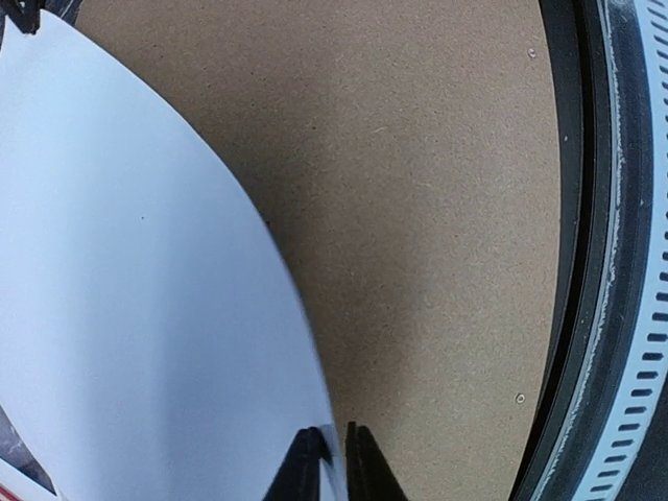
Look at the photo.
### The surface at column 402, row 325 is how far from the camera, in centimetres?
15.3 cm

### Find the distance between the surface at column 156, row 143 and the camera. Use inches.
6.8 in

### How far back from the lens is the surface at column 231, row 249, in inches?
6.5 in

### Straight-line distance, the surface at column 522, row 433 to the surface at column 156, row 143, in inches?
9.5 in

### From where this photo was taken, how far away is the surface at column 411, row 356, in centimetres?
15.3 cm

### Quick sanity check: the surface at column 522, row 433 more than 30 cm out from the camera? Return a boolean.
false

